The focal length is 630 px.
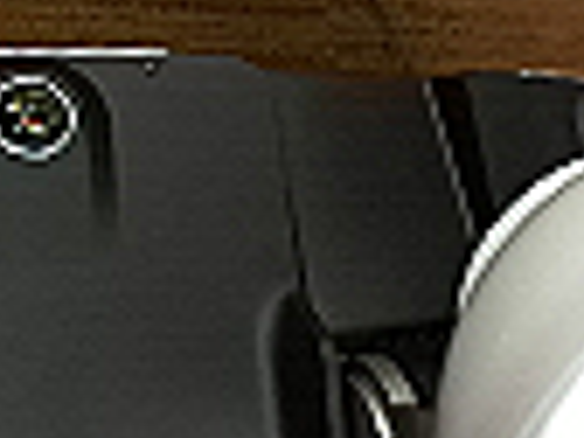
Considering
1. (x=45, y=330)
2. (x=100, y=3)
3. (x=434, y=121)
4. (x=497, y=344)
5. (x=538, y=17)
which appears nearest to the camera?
(x=497, y=344)

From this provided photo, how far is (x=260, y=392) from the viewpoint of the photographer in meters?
0.429

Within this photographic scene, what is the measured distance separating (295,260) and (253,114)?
11.7 cm

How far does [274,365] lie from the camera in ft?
1.428

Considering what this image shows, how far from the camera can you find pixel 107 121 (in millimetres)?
458

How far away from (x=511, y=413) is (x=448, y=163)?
19.05 inches

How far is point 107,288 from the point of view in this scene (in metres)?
0.435

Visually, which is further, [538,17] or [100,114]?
[538,17]

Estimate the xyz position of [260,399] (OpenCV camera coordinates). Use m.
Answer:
(-0.020, 0.122, 0.427)

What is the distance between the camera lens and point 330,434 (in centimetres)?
42.3

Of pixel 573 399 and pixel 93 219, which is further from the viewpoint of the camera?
pixel 93 219

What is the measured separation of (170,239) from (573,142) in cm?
40.0

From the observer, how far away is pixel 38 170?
43.9 centimetres

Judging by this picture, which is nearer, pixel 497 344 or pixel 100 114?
pixel 497 344

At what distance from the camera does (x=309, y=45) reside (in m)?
0.837

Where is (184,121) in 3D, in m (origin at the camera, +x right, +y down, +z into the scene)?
(-0.078, -0.071, 0.473)

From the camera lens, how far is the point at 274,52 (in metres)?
0.816

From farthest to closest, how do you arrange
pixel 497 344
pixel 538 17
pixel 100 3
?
1. pixel 538 17
2. pixel 100 3
3. pixel 497 344

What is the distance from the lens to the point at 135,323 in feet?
1.416

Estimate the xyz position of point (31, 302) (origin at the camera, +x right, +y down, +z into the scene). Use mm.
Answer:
(-165, 54, 423)

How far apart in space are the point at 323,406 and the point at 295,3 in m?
0.577

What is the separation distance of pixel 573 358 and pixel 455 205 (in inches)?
18.61

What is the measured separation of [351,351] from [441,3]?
607 mm
